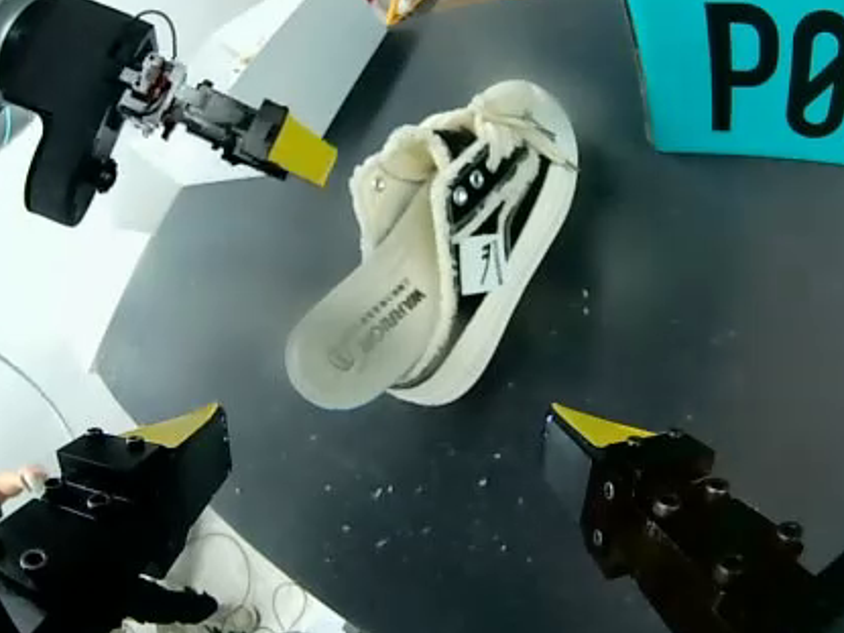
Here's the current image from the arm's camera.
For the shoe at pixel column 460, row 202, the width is 0.120 m.
